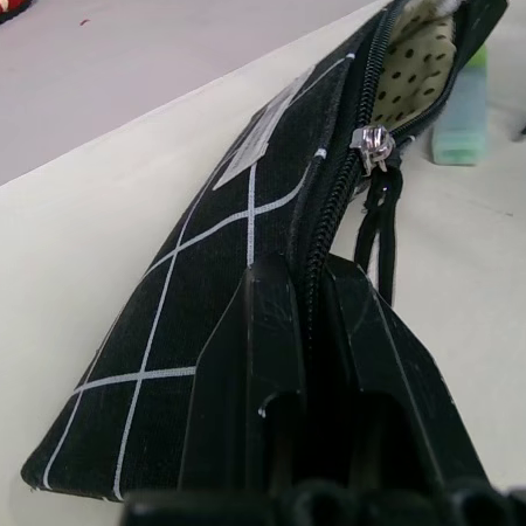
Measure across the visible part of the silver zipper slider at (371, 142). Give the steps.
Real size ≈ 1.0 cm
Opposite edges: (363, 128), (386, 168)
Size in the image = sqrt((386 - 363)^2 + (168 - 128)^2) = 46 px
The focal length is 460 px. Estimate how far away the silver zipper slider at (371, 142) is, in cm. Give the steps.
Depth = focal length * real size / size in the image = 460 * 1.0 / 46 = 10.0 cm
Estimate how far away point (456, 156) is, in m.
0.23
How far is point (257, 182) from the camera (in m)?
0.13
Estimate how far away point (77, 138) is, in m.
0.31
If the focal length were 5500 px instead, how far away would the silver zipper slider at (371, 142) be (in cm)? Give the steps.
Depth = focal length * real size / size in the image = 5500 * 1.0 / 46 = 119.6 cm
